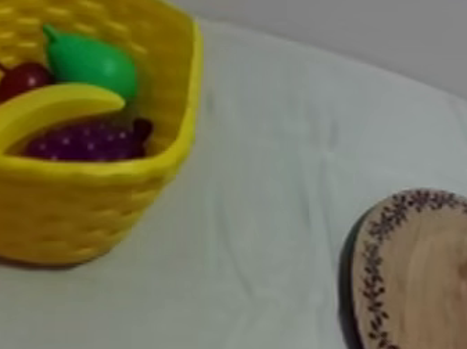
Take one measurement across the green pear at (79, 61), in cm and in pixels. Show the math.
Physical size: about 8.1 cm
Endpoints: (45, 50), (138, 80)
Size in the image = sqrt((138 - 45)^2 + (80 - 50)^2) = 98 px
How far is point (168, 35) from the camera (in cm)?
40.9
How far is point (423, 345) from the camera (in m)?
0.371
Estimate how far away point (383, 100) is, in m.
0.593
